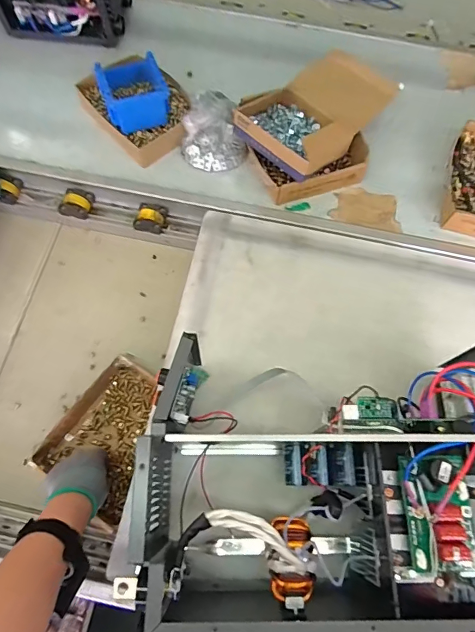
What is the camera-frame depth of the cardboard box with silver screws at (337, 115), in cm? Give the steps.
Opposite edges: (256, 151), (385, 77)
Actual size across the view: about 26.9 cm
Size in pixels = sqrt((385 - 256)^2 + (151 - 77)^2) = 149 px
Focal length: about 420 px
Depth = focal length * actual size / size in pixels = 420 * 26.9 / 149 = 75.8 cm
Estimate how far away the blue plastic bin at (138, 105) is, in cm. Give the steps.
Opposite edges: (125, 63), (146, 130)
Actual size across the view: about 12.7 cm
Size in pixels = sqrt((146 - 125)^2 + (130 - 63)^2) = 70 px
Depth = focal length * actual size / size in pixels = 420 * 12.7 / 70 = 76.2 cm
